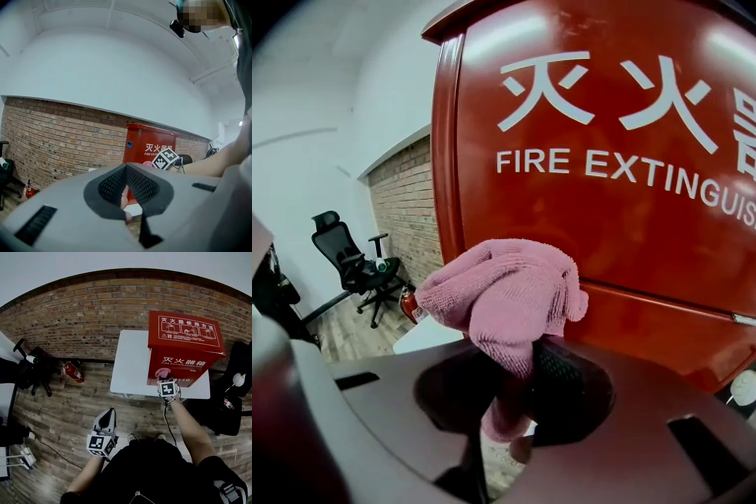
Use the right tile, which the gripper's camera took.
Going by depth from the camera, is the spot at [450, 309] the nearer one relative to the spot at [584, 197]? Return a boolean. -> False
Is the gap between the camera and the pink cloth near [502, 295] smaller than 30 mm? Return a boolean. -> False
Which is further into the scene, the spot at [435, 193] or the spot at [554, 224]? -> The spot at [435, 193]
Compute the depth of the spot at [518, 157] in camera coordinates. Report lengths in millimeters. -> Approx. 66 mm
